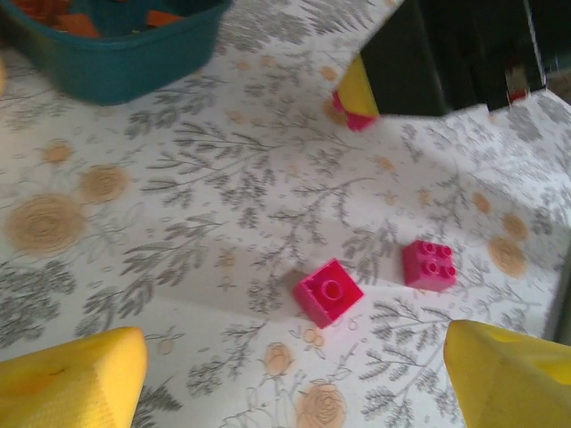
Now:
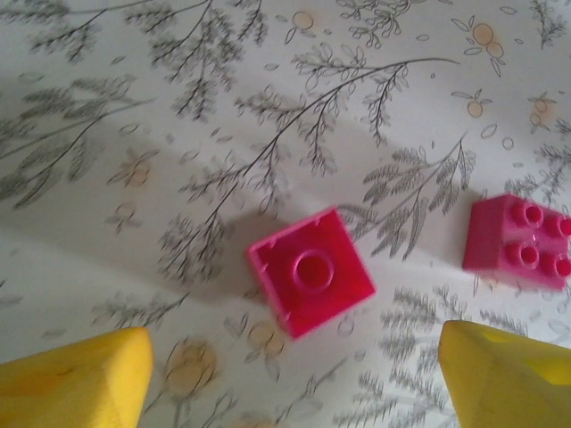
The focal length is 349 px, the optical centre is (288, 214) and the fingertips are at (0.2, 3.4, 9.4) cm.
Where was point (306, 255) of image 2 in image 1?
[328, 282]
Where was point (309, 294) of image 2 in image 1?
[333, 301]
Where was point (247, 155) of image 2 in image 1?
[280, 242]
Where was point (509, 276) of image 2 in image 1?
[428, 281]
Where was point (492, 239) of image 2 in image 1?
[414, 264]
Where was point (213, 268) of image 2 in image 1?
[277, 303]
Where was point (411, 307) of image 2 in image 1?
[384, 309]
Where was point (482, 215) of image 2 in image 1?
[407, 254]
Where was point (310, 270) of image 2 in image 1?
[331, 290]
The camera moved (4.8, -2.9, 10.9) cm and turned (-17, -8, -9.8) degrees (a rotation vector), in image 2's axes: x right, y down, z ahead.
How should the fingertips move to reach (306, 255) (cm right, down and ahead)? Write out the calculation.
Match in image 1: (328, 282)
Lens distortion: small
Without the rotation = (328, 282) rotated by (17, 8, 9.8) degrees = (374, 188)
Disparity in x = 374 − 306 = 68 px
Pixels from centre = 374 − 288 = 86 px
Depth = (focal length × move right − pixels from centre × move ahead) / disparity = (349 × 4.8 − 86 × 10.9) / 68 = (1675.2 − 937.4) / 68 = 737.8 / 68 = 10.8 cm
Right of the camera = (x − centre x) × depth / focal length = (306 − 288) × 10.8 / 349 = 0.6 cm
Down from the camera = (y − centre y) × depth / focal length = (255 − 214) × 10.8 / 349 = 1.3 cm
From the fingertips = (right, down, depth) − fingertips = (0.6, 1.3, 10.8) − (0.2, 3.4, 9.4) = (0.4, -2.1, 1.4) cm
Between the fingers? no
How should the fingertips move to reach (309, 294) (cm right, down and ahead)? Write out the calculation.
Match in image 1: (333, 301)
Lens distortion: small
Without the rotation = (333, 301) rotated by (17, 8, 9.8) degrees = (375, 207)
Disparity in y = 207 − 294 = -87 px
Pixels from centre = 207 − 214 = -7 px
Depth = (focal length × move down − pixels from centre × move ahead) / disparity = (349 × (-2.9) − (-7) × 10.9) / (-87) = (-1012.1 − (-76.3)) / (-87) = -935.8 / (-87) = 10.8 cm
Right of the camera = (x − centre x) × depth / focal length = (309 − 288) × 10.8 / 349 = 0.6 cm
Down from the camera = (y − centre y) × depth / focal length = (294 − 214) × 10.8 / 349 = 2.5 cm
From the fingertips = (right, down, depth) − fingertips = (0.6, 2.5, 10.8) − (0.2, 3.4, 9.4) = (0.4, -0.9, 1.4) cm
Between the fingers? no
